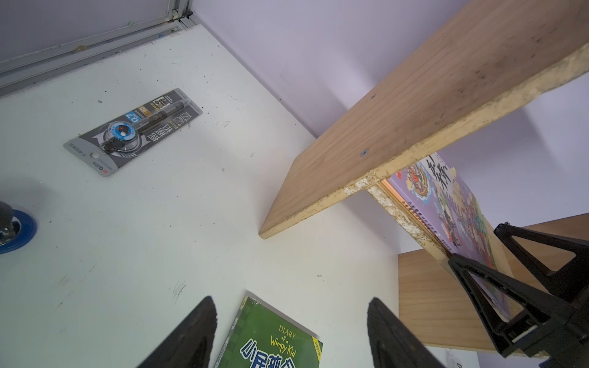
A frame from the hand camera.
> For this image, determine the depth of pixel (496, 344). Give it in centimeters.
~19.2 centimeters
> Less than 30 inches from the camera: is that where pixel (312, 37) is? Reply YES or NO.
YES
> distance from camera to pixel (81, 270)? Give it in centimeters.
~20.9 centimeters
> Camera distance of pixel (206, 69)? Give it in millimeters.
~421 millimeters
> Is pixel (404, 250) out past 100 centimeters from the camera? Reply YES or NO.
NO
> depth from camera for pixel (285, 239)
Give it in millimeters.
~374 millimeters
